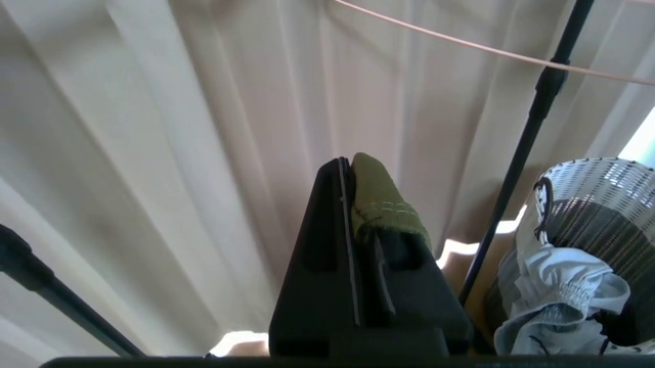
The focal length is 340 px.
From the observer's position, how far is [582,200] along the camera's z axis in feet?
3.15

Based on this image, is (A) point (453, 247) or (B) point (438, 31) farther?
(A) point (453, 247)

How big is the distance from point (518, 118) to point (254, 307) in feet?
2.72

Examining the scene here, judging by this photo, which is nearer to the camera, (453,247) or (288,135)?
(288,135)

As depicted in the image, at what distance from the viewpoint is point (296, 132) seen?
0.59m

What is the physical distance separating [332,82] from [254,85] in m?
0.15

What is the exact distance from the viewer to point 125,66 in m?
0.46

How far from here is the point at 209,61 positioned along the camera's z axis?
502 millimetres

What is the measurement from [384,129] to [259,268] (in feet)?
1.29

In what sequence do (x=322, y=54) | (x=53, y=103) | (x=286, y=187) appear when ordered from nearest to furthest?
(x=53, y=103), (x=322, y=54), (x=286, y=187)

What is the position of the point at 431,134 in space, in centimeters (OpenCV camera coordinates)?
(24.3, -10.7, 76.3)

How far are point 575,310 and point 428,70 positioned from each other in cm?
50.0

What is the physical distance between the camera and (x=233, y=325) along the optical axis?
100.7 cm

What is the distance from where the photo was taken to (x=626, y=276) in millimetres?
927

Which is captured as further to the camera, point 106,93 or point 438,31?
point 438,31

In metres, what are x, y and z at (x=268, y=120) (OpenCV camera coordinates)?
(-0.098, -0.107, 0.589)

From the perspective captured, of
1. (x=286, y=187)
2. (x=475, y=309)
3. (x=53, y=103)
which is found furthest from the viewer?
(x=475, y=309)

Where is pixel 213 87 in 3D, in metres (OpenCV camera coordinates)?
(-0.174, -0.148, 0.527)

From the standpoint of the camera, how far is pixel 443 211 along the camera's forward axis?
3.217 ft

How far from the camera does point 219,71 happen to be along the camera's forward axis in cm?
52.2

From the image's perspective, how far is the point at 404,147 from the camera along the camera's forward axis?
732 millimetres

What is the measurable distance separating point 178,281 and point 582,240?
1.16m

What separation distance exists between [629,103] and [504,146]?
48.1 centimetres
